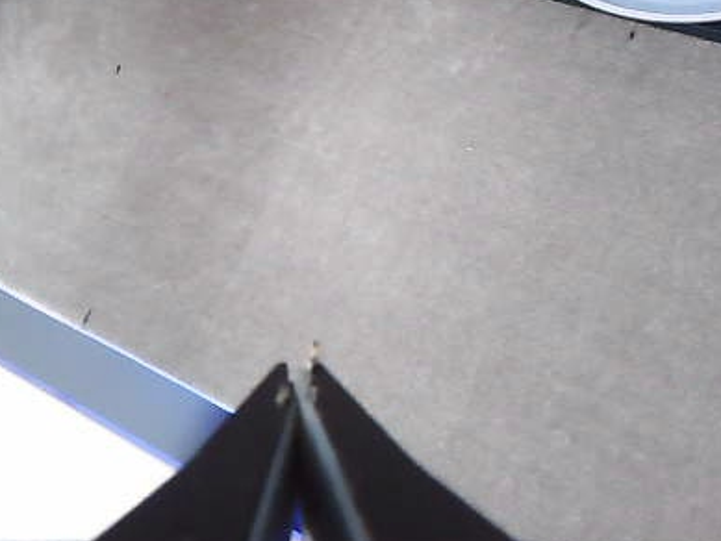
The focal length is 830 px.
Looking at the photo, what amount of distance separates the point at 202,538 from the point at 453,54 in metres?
0.391

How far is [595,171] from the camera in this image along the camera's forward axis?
1.327 feet

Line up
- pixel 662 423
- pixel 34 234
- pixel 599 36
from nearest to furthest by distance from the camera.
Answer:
pixel 662 423
pixel 599 36
pixel 34 234

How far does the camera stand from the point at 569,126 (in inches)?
16.26

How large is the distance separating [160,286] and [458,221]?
0.553ft

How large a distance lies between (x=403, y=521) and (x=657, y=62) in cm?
37.3

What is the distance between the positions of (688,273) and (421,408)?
5.27 inches

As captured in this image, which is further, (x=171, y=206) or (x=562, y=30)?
(x=171, y=206)

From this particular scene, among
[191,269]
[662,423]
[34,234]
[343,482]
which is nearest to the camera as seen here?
[343,482]

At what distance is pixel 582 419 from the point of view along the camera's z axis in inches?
15.02

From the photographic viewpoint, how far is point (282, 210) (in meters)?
0.448

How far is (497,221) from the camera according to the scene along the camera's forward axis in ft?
1.353

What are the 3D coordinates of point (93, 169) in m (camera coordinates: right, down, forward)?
(-0.161, -0.061, 0.491)

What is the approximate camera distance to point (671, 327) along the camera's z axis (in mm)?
380

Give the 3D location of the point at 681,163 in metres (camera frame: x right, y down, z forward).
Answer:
(0.146, -0.049, 0.394)

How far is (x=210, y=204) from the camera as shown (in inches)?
18.19

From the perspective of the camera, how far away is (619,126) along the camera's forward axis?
0.406 m

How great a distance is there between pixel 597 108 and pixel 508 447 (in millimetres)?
167

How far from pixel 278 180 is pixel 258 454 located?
1.191ft

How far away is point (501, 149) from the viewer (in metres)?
0.421

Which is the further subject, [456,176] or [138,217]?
[138,217]

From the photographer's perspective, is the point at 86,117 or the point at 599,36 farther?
the point at 86,117

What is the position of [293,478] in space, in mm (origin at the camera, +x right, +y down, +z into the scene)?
(-9, 28, 116)
